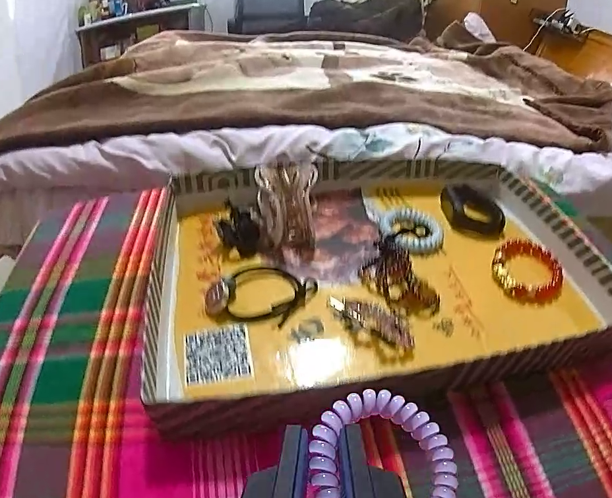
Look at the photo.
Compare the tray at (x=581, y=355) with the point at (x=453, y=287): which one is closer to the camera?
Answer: Closer: the tray at (x=581, y=355)
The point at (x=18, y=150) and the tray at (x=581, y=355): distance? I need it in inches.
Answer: The distance is about 32.4 in.
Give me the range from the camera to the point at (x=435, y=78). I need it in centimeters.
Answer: The point at (x=435, y=78) sits about 118.0 cm away.
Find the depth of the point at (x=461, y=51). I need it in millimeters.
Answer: Somewhere near 1715 mm.
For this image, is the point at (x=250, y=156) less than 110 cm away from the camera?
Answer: Yes.
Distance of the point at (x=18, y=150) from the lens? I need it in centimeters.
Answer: 57.8 cm from the camera.
